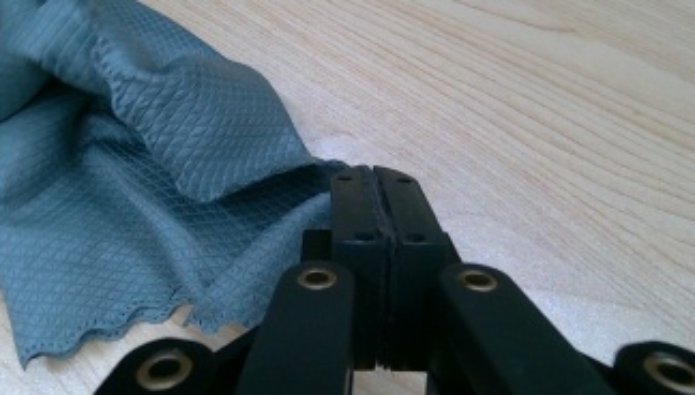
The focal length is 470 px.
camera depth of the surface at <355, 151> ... 16.6cm
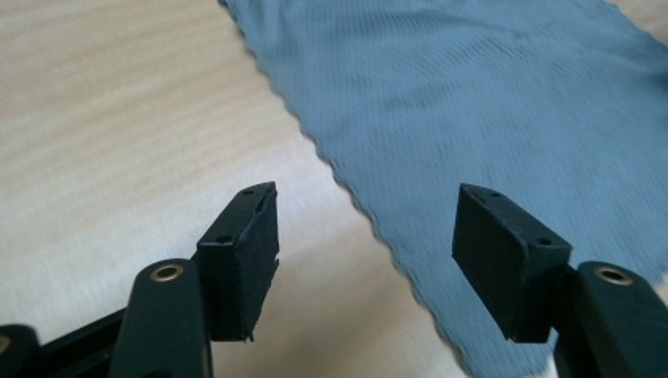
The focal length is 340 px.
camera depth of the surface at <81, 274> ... 10.9cm
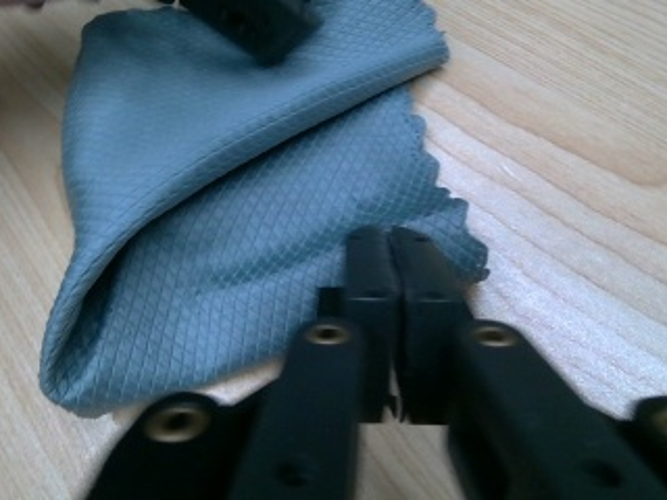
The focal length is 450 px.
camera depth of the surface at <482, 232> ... 12.5cm
